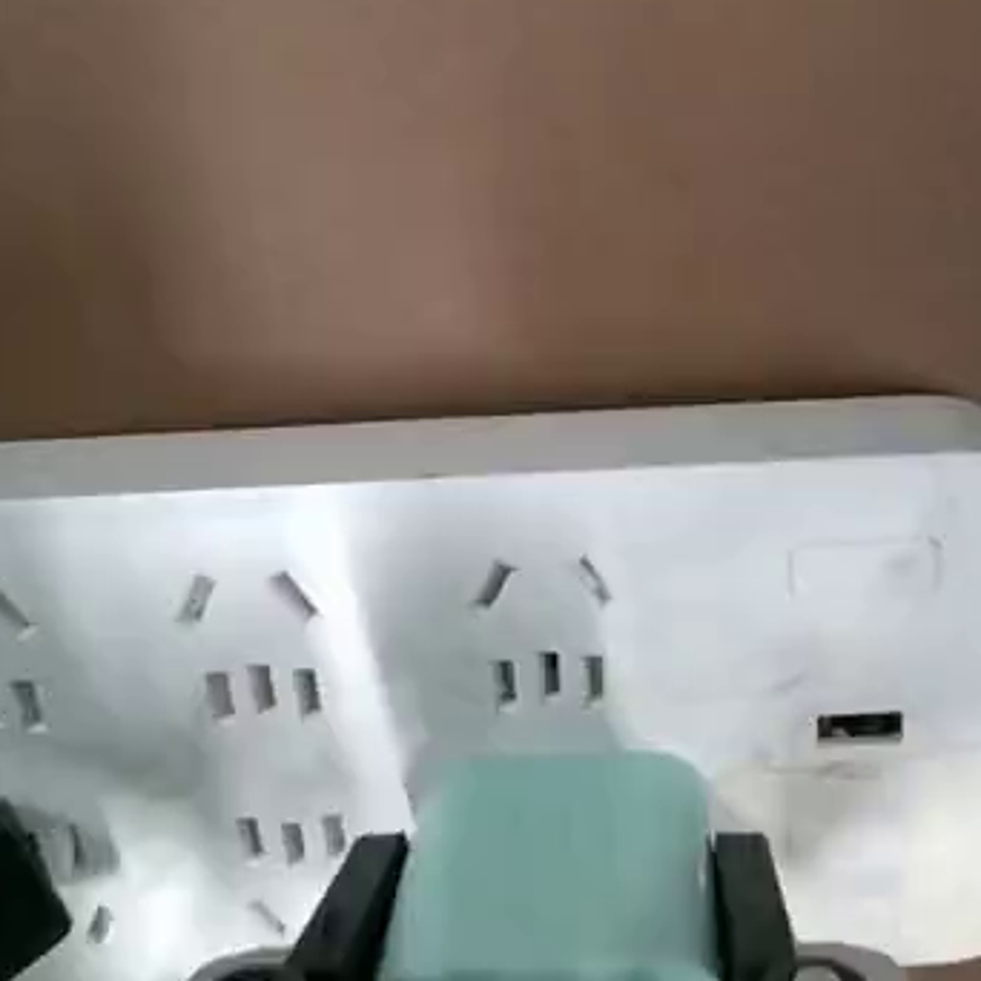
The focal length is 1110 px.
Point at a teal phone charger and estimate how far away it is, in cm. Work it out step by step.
Position in the image: (549, 876)
Opposite edges: (382, 954), (712, 946)
Size in pixels = √((712 − 382)² + (954 − 946)²) = 330 px
Physical size ≈ 3.7 cm
Depth = focal length × physical size ÷ size in pixels = 1110 × 3.7 ÷ 330 = 12.4 cm
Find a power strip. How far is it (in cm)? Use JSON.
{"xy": [715, 543], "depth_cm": 14.9}
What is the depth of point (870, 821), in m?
0.165
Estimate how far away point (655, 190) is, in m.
0.160
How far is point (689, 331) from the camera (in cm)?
16.7
